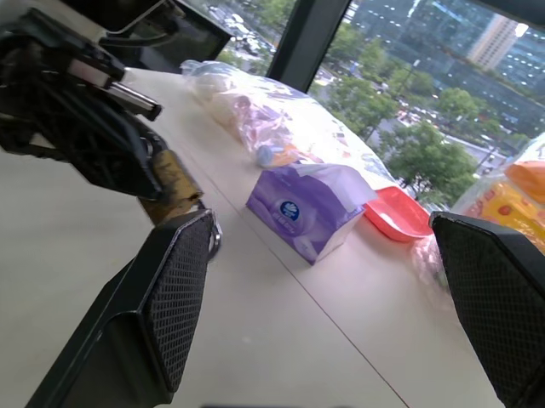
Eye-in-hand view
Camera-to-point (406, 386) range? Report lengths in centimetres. 30.8 centimetres
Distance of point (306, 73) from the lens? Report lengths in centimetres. 84.0 centimetres
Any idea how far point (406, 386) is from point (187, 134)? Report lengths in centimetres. 44.7 centimetres
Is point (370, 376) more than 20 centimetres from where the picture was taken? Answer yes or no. yes
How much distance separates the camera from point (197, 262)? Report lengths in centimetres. 8.5 centimetres
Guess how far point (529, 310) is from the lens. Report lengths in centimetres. 6.3 centimetres
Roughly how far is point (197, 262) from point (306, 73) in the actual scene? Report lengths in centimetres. 83.6 centimetres
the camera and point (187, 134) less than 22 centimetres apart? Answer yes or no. no
